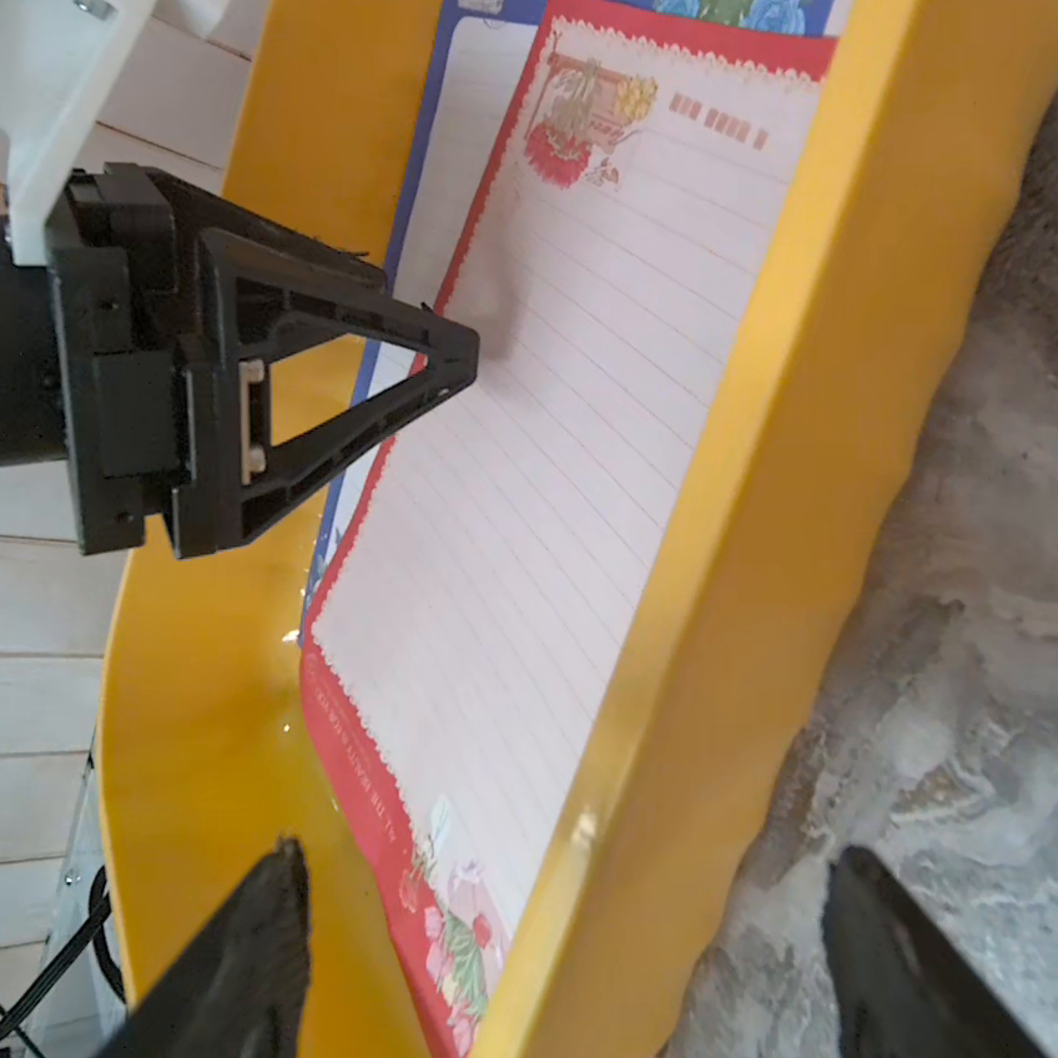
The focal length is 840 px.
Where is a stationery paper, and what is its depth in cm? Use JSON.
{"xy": [480, 593], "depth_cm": 24.2}
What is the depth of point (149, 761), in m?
0.301
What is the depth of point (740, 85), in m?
0.190
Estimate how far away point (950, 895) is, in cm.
13.9
